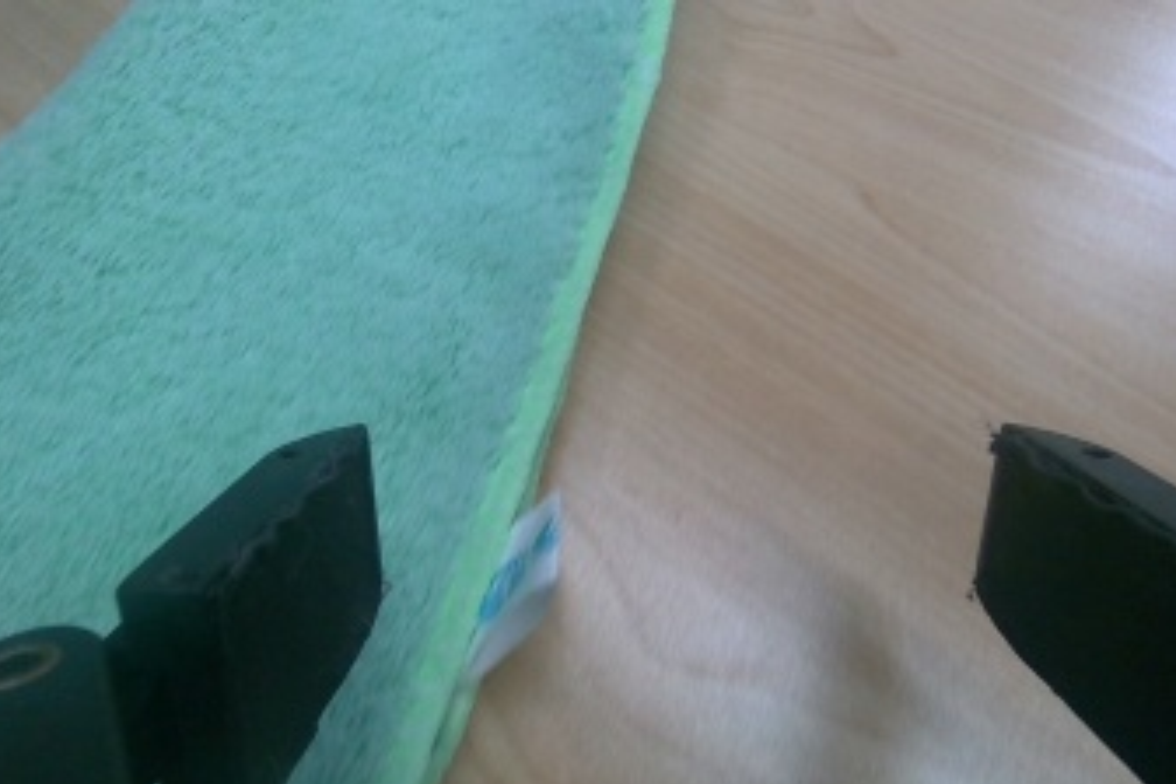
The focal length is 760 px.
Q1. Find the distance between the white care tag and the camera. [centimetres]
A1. 12.2 centimeters

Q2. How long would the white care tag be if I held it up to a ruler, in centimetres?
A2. 3.2 centimeters

